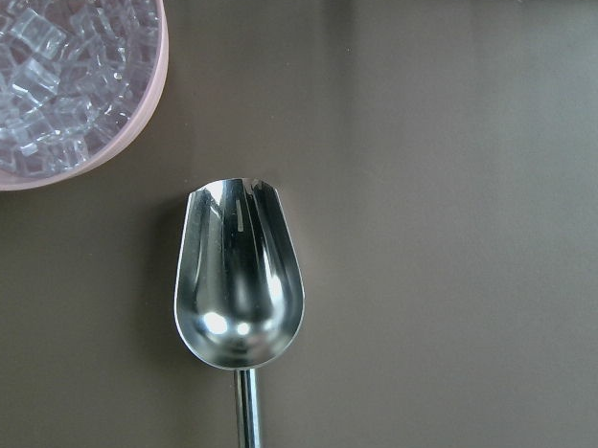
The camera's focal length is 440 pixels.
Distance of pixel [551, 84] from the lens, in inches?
14.6 in
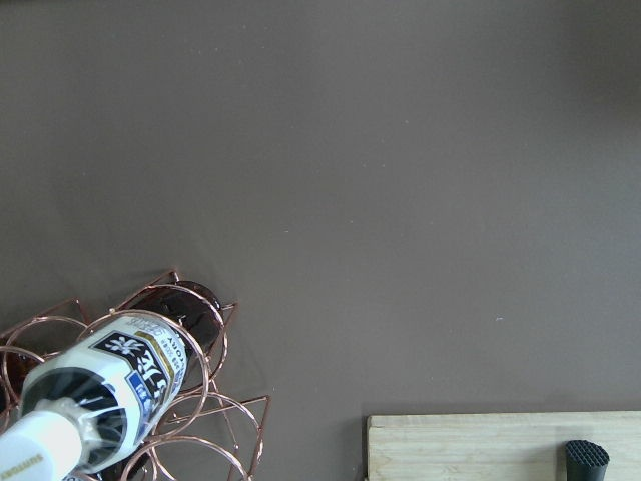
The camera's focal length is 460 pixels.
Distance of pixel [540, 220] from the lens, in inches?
14.6 in
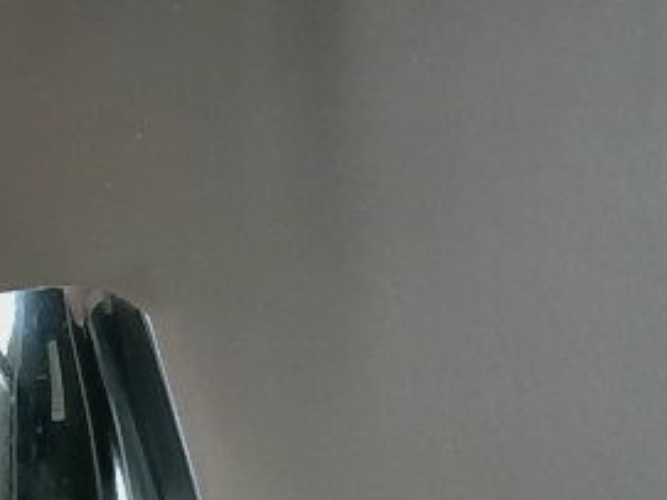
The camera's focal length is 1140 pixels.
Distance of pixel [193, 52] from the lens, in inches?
15.5 in
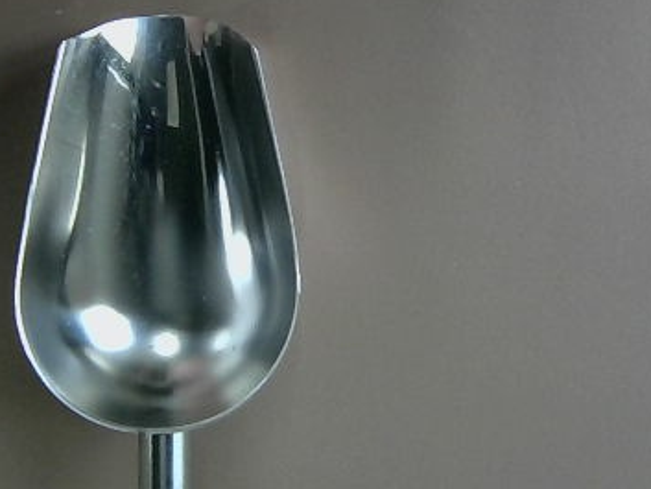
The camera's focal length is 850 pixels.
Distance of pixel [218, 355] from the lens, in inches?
12.4 in
